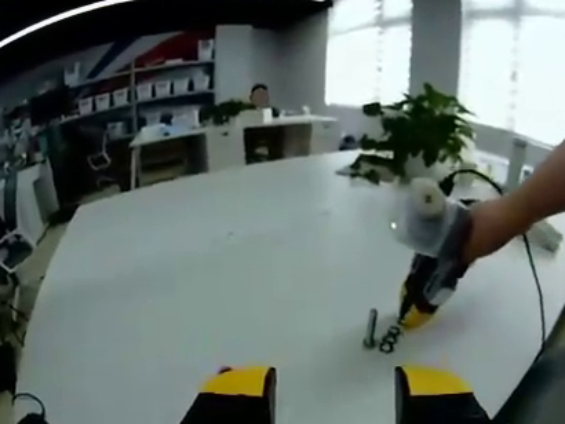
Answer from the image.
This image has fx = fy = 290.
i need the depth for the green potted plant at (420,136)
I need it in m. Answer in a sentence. In camera coordinates, the green potted plant at (420,136) has a depth of 0.85 meters.
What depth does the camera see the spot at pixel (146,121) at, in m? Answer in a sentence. In camera coordinates, the spot at pixel (146,121) has a depth of 4.64 meters.
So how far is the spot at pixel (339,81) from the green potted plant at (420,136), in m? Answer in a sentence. The vector from the spot at pixel (339,81) to the green potted plant at (420,136) has a length of 3.39 meters.
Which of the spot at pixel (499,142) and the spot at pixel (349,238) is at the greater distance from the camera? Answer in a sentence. Between the spot at pixel (499,142) and the spot at pixel (349,238), the more distant from the lens is the spot at pixel (499,142).
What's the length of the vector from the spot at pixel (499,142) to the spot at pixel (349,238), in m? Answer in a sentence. The Euclidean distance from the spot at pixel (499,142) to the spot at pixel (349,238) measures 2.22 meters.
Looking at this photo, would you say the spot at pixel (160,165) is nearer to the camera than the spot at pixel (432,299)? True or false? False
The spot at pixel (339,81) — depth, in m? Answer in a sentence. The distance between the lens and the spot at pixel (339,81) is 3.82 meters.
